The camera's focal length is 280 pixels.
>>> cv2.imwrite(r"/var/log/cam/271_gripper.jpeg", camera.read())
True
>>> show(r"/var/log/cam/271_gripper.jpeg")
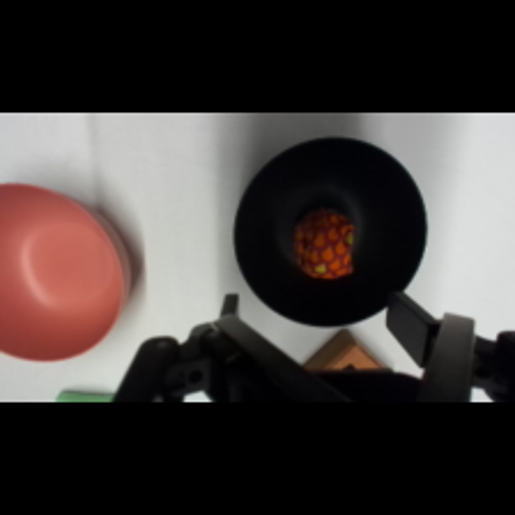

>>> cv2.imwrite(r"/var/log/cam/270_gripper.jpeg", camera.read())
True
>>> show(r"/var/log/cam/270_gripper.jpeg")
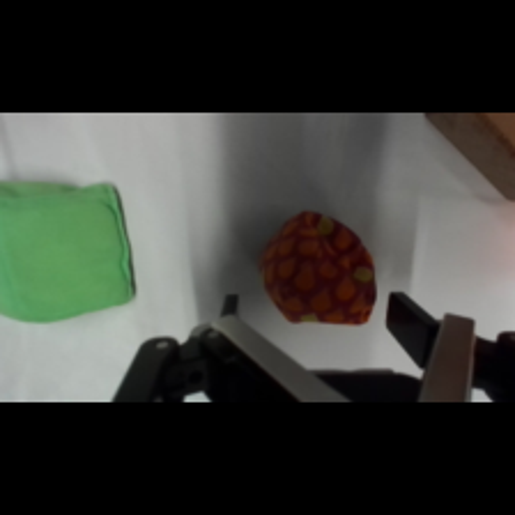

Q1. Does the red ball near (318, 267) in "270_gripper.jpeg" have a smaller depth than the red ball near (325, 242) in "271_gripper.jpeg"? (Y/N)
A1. Y

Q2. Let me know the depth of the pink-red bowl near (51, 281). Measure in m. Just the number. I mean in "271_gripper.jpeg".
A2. 0.323

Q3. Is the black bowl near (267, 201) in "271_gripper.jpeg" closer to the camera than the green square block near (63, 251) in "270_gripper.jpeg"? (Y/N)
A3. N

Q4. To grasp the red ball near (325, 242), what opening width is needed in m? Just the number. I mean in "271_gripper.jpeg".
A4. 0.058

